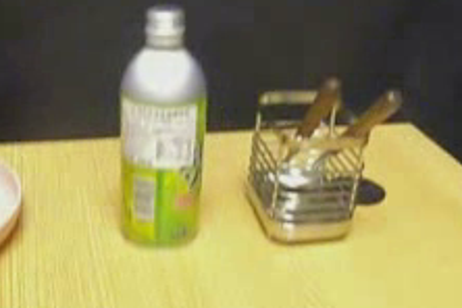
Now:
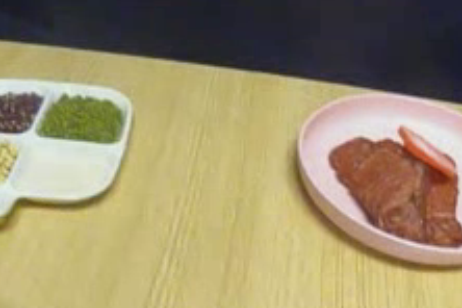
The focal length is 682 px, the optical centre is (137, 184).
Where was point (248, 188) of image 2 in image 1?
out of view
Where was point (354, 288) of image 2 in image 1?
out of view
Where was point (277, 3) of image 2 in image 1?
out of view
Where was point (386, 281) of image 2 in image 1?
out of view
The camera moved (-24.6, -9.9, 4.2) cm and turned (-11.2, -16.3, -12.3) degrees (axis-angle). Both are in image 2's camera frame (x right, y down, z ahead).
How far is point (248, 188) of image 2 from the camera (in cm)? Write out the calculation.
Match in image 1: out of view, so can't triangulate
Depth ≈ 52.2 cm
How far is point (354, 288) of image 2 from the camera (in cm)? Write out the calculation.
Match in image 1: out of view, so can't triangulate
Depth ≈ 43.6 cm
